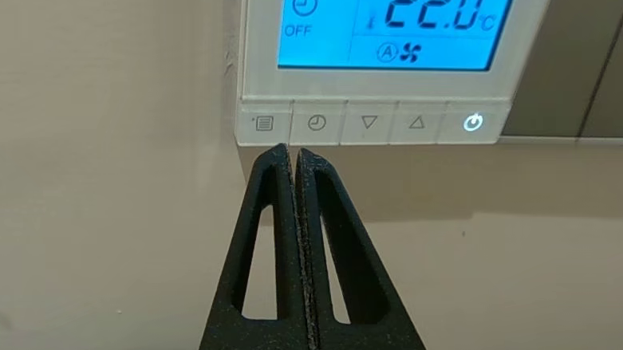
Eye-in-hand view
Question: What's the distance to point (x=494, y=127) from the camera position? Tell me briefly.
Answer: The depth at point (x=494, y=127) is 17.3 centimeters.

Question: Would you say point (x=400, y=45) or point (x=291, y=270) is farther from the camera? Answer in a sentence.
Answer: As for point (x=400, y=45) and point (x=291, y=270), the farther away is point (x=400, y=45).

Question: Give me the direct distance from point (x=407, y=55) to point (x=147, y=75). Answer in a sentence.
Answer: The segment joining point (x=407, y=55) and point (x=147, y=75) has a length of 7.8 centimeters.

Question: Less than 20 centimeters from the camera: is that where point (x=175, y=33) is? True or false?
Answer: true

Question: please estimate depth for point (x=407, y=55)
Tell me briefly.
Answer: The depth of point (x=407, y=55) is 15.4 centimeters.

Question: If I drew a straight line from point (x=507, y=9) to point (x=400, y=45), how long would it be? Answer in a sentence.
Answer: The vector from point (x=507, y=9) to point (x=400, y=45) has a length of 3.2 centimeters.

